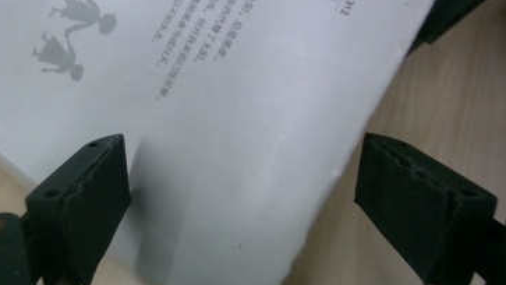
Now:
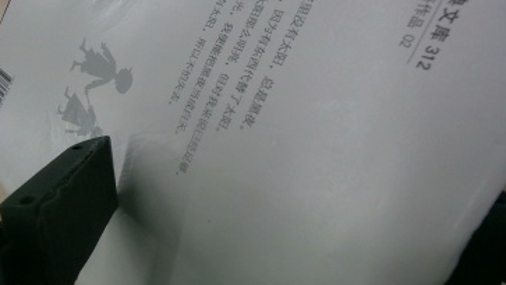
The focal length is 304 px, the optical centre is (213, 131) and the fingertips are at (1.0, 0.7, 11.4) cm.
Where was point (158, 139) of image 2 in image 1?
[141, 70]
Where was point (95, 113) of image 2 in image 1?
[76, 53]
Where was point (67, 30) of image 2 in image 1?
out of view
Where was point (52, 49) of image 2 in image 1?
out of view
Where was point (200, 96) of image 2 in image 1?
[181, 35]
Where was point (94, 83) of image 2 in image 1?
[75, 26]
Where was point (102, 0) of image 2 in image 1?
out of view
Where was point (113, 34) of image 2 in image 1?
out of view
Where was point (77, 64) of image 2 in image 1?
[56, 11]
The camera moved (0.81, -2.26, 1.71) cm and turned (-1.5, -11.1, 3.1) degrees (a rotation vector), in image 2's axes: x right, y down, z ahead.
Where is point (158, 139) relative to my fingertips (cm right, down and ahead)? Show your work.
Same point in image 1: (141, 70)
Lens distortion: small
With the camera's turn undone = (141, 70) rotated by (1.5, 11.1, -3.1) degrees = (198, 66)
Shift in y = 66 - 139 = -73 px
Pixels from centre = 66 - 131 = -65 px
Depth = (focal length × move down - pixels from centre × move ahead) / shift = (304 × (-2.26) - (-65) × 1.71) / (-73) = (-687.04 - (-111.15)) / (-73) = -575.89 / (-73) = 7.9 cm
Right of the camera = (x - centre x) × depth / focal length = (158 - 213) × 7.9 / 304 = -1.4 cm
Down from the camera = (y - centre y) × depth / focal length = (139 - 131) × 7.9 / 304 = 0.2 cm
From the fingertips = (right, down, depth) - fingertips = (-1.4, 0.2, 7.9) - (1.0, 0.7, 11.4) = (-2.4, -0.5, -3.5) cm
Between the fingers? maybe
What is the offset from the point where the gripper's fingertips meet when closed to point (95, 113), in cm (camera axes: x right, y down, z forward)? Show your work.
Same point in image 1: (76, 53)
Lens distortion: small
With the camera's turn undone = (76, 53) rotated by (1.5, 11.1, -3.1) degrees = (137, 55)
Shift in y = 55 - 113 = -58 px
Pixels from centre = 55 - 131 = -76 px
Depth = (focal length × move down - pixels from centre × move ahead) / shift = (304 × (-2.26) - (-76) × 1.71) / (-58) = (-687.04 - (-129.96)) / (-58) = -557.08 / (-58) = 9.6 cm
Right of the camera = (x - centre x) × depth / focal length = (95 - 213) × 9.6 / 304 = -3.7 cm
Down from the camera = (y - centre y) × depth / focal length = (113 - 131) × 9.6 / 304 = -0.6 cm
From the fingertips = (right, down, depth) - fingertips = (-3.7, -0.6, 9.6) - (1.0, 0.7, 11.4) = (-4.7, -1.3, -1.8) cm
Between the fingers? maybe
